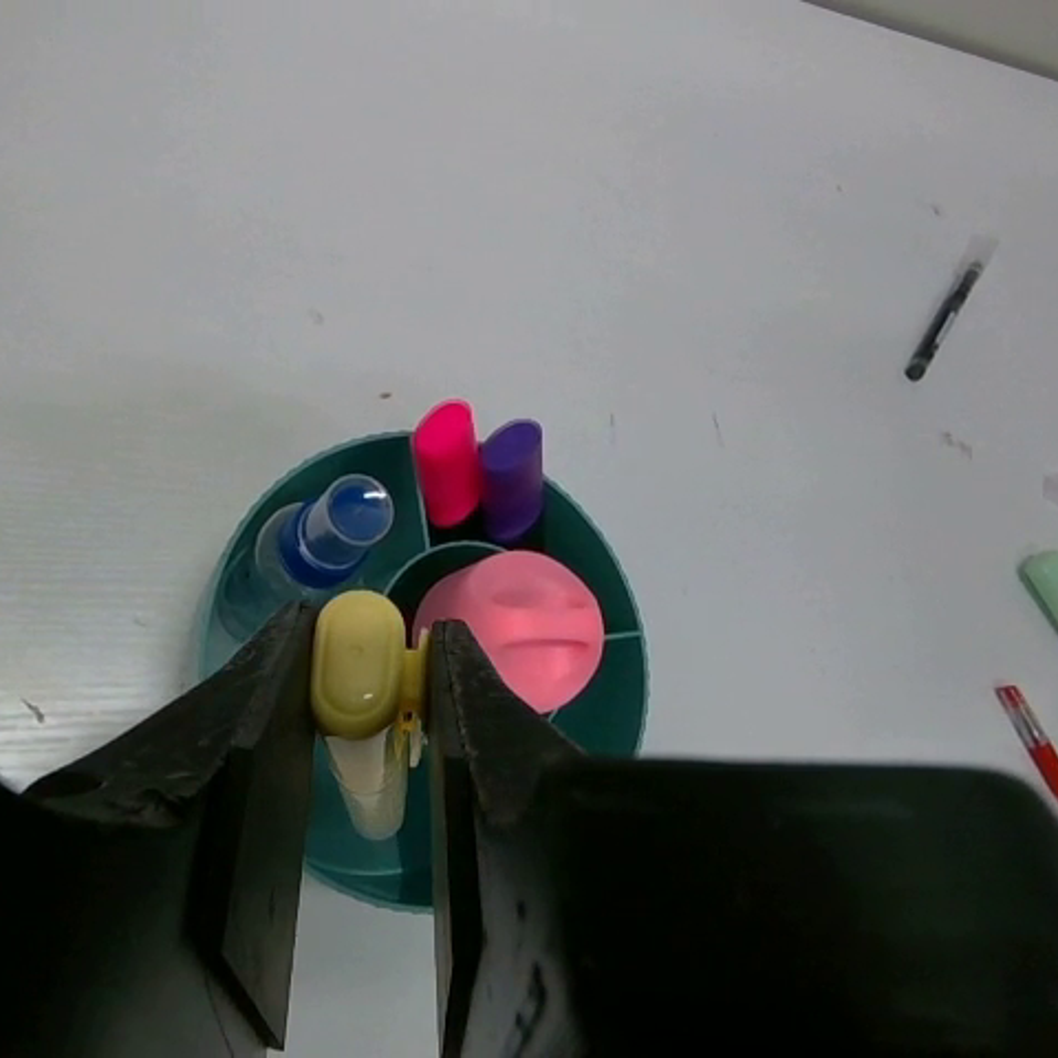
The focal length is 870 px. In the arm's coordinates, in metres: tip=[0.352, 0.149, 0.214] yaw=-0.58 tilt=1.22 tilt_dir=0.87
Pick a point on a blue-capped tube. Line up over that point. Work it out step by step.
Blue-capped tube: pixel (344, 523)
Spot straight below the gripper: (372, 633)
Gap right in the image ≈ 0.005 m (as if seen from straight overhead; perspective puts the point's pixel left of the landing spot)
Gap up in the image ≈ 0.034 m
Image right, in the arm's axes = (cos(yaw), sin(yaw)) = (cos(-0.58), sin(-0.58)) = (0.836, -0.548)
Image up, in the arm's axes = (-sin(yaw), cos(yaw)) = (0.548, 0.836)
Move = gap right · image right + gap up · image up = 0.005 · (0.836, -0.548) + 0.034 · (0.548, 0.836) = (0.023, 0.026) m
Target = tip + move = (0.352, 0.149) + (0.023, 0.026) = (0.375, 0.175) m
Distance to move = √(0.023² + 0.026²) = 0.035 m
Already lined up (within 0.02 m)? 0.035 ≥ 0.02, so no
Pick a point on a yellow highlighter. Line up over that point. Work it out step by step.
Yellow highlighter: pixel (358, 695)
Spot straight below the gripper: (372, 633)
Gap right in the image ≈ -0.006 m
Gap up in the image ≈ -0.013 m
Image right, in the arm's axes = (cos(yaw), sin(yaw)) = (cos(-0.58), sin(-0.58)) = (0.836, -0.548)
Image up, in the arm's axes = (-sin(yaw), cos(yaw)) = (0.548, 0.836)
Move = gap right · image right + gap up · image up = -0.006 · (0.836, -0.548) + (-0.013) · (0.548, 0.836) = (-0.012, -0.008) m
Target = tip + move = (0.352, 0.149) + (-0.012, -0.008) = (0.340, 0.141) m
Distance to move = √((-0.012)² + (-0.008)²) = 0.014 m
Already lined up (within 0.02 m)? 0.014 < 0.02, so yes
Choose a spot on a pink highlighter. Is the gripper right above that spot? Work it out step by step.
Pink highlighter: pixel (446, 461)
Spot straight below the gripper: (372, 633)
Gap right in the image ≈ 0.047 m
Gap up in the image ≈ 0.074 m
Image right, in the arm's axes = (cos(yaw), sin(yaw)) = (cos(-0.58), sin(-0.58)) = (0.836, -0.548)
Image up, in the arm's axes = (-sin(yaw), cos(yaw)) = (0.548, 0.836)
Move = gap right · image right + gap up · image up = 0.047 · (0.836, -0.548) + 0.074 · (0.548, 0.836) = (0.080, 0.036) m
Target = tip + move = (0.352, 0.149) + (0.080, 0.036) = (0.432, 0.185) m
Distance to move = √(0.080² + 0.036²) = 0.088 m
Lined up (within 0.02 m)? 0.088 ≥ 0.02, so no
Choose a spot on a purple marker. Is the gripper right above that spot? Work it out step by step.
Purple marker: pixel (512, 472)
Spot straight below the gripper: (372, 633)
Gap right in the image ≈ 0.068 m
Gap up in the image ≈ 0.071 m
Image right, in the arm's axes = (cos(yaw), sin(yaw)) = (cos(-0.58), sin(-0.58)) = (0.836, -0.548)
Image up, in the arm's axes = (-sin(yaw), cos(yaw)) = (0.548, 0.836)
Move = gap right · image right + gap up · image up = 0.068 · (0.836, -0.548) + 0.071 · (0.548, 0.836) = (0.096, 0.022) m
Target = tip + move = (0.352, 0.149) + (0.096, 0.022) = (0.448, 0.171) m
Distance to move = √(0.096² + 0.022²) = 0.098 m
Lined up (within 0.02 m)? 0.098 ≥ 0.02, so no
